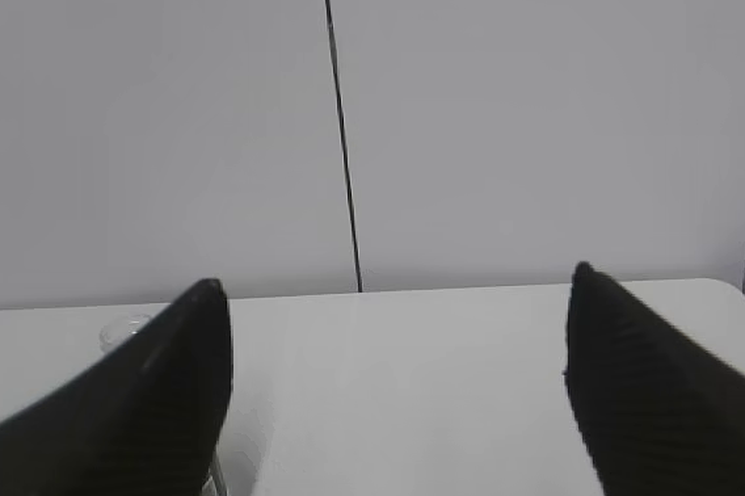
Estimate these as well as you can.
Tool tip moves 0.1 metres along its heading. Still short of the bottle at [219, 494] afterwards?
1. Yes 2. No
1
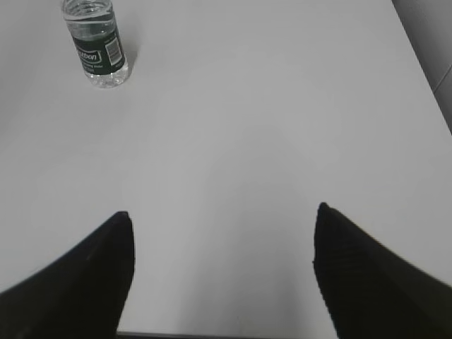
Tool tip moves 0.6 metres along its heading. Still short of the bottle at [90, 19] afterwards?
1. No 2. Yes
1
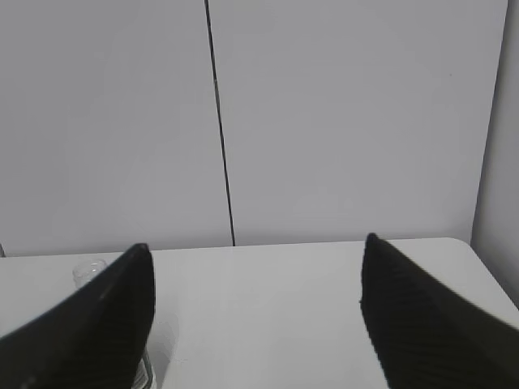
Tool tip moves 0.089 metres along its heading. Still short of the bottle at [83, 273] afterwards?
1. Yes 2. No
1
